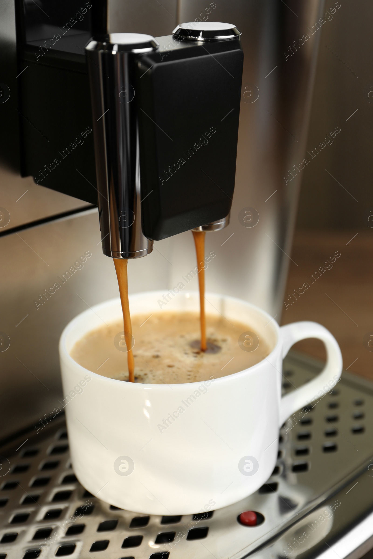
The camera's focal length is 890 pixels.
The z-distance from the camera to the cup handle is 0.387 metres.
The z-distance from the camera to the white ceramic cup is 0.333 metres.
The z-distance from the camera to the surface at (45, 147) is 0.331 metres.
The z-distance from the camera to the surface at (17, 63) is 0.330 metres.
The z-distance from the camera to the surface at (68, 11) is 0.337 metres.
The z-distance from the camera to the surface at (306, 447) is 0.387 metres.
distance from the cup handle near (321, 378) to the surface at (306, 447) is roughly 0.031 metres
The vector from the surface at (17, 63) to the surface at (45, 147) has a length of 0.033 metres.
